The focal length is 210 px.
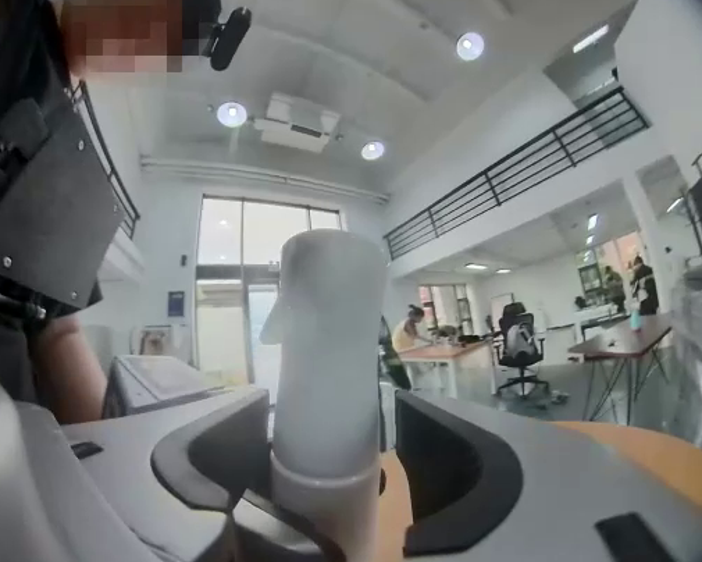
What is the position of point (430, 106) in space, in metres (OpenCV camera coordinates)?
(2.444, -5.192, 5.075)

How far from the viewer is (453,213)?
548.7 cm

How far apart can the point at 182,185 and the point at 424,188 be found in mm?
7104

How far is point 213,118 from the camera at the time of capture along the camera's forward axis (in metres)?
4.026

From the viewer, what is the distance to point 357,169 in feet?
23.470

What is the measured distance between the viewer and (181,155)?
162.45 inches

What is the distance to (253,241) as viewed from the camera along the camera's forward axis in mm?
5509

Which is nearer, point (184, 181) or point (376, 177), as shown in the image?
point (184, 181)

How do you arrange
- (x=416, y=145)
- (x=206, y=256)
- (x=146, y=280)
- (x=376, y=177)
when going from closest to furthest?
(x=146, y=280) → (x=206, y=256) → (x=416, y=145) → (x=376, y=177)

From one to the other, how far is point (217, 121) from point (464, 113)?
265.29 inches

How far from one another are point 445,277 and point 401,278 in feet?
7.724

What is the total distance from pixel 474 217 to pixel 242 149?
6.700 metres

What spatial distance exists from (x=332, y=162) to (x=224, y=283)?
5227 millimetres

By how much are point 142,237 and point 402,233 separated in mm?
7593

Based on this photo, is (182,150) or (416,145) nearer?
(182,150)

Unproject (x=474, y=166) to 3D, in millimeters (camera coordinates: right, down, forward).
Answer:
(3312, -3029, 4799)

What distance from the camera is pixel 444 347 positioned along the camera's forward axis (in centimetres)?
332.6

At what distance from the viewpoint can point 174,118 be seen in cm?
353.7

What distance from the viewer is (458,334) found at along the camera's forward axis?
3252mm

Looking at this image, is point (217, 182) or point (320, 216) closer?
point (217, 182)

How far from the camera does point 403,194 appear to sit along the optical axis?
6.951 m

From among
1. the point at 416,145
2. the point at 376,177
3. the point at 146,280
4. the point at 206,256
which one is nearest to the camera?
the point at 146,280

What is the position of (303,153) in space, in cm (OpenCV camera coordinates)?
(-148.5, -416.9, 614.0)
